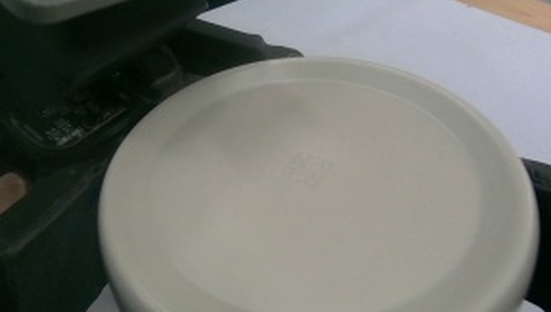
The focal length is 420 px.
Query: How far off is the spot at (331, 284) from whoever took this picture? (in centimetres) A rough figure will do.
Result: 6 cm or so.
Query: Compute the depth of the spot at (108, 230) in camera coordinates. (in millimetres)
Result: Maybe 66 mm.
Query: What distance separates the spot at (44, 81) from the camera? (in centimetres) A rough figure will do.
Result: Approximately 8 cm.
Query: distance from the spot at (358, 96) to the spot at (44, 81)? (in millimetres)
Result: Looks like 64 mm.
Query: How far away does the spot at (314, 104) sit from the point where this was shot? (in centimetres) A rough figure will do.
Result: It's roughly 9 cm from the lens.
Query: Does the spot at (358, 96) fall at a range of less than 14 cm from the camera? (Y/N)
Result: Y
